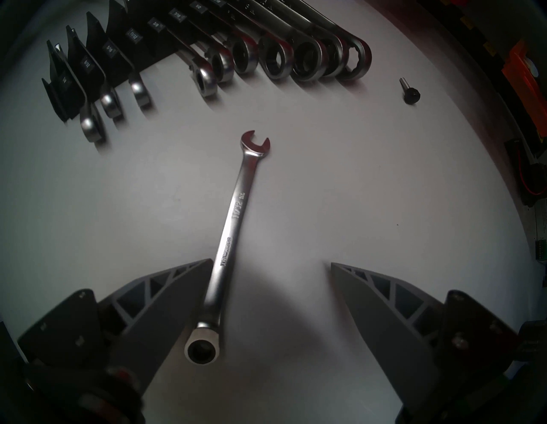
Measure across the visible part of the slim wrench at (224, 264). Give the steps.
True size ~ 13.5 cm
Opposite edges: (198, 364), (257, 145)
Size in pixels = sqrt((257 - 198)**2 + (364 - 145)**2) = 227 px
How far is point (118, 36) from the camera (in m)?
0.113
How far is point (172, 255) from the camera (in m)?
0.115
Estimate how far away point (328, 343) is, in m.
0.121
